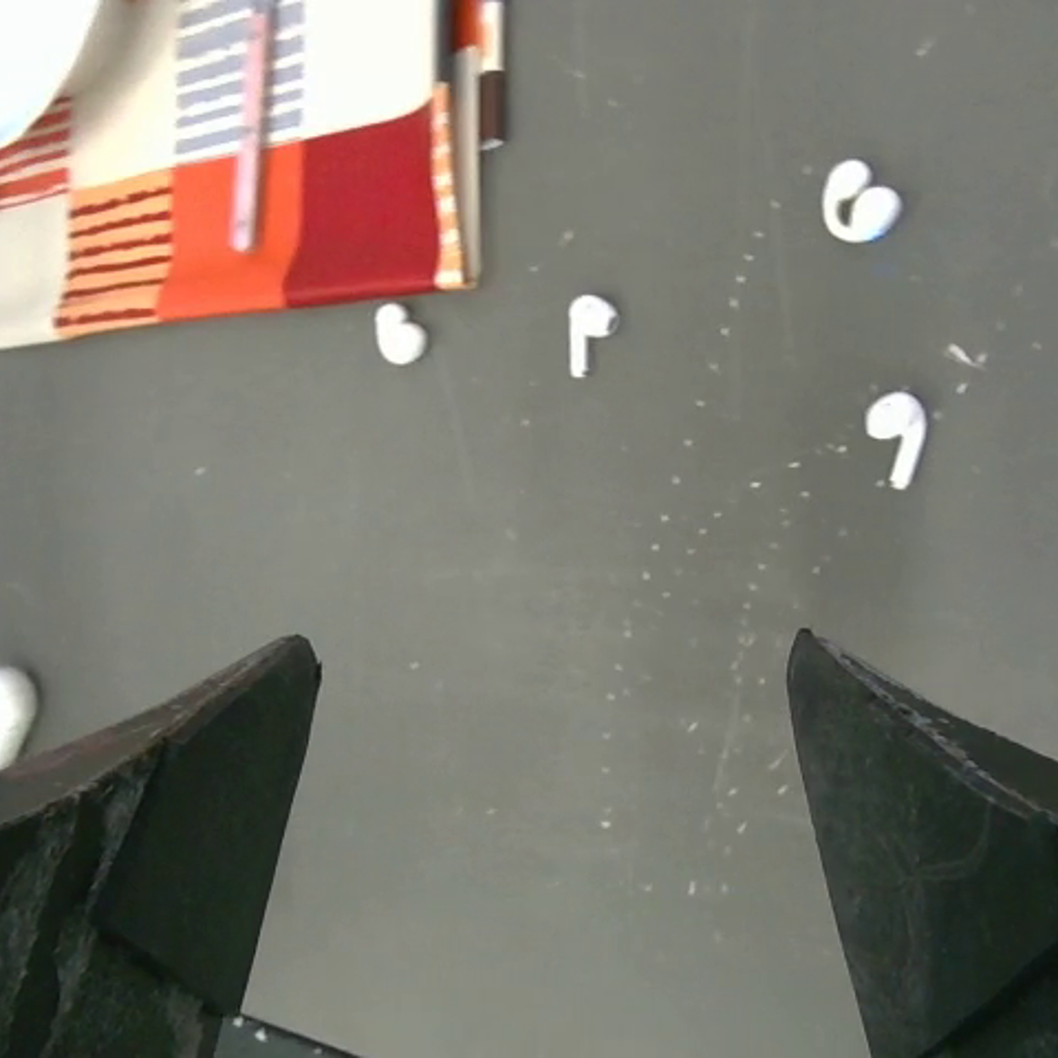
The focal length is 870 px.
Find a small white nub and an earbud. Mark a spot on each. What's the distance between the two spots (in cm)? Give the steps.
Small white nub: pixel (3, 706), depth: about 51.0 cm
Earbud: pixel (898, 417), depth: about 28.7 cm
Offset in the image plane: about 47.0 cm
Depth offset = 51.0 - 28.7 = 22.3 cm
Total distance = sqrt(offset in the image plane^2 + depth offset^2) = sqrt(47.0^2 + 22.3^2) = 52.0 cm
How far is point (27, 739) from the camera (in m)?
0.532
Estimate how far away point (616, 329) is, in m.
0.344
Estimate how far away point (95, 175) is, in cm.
48.9
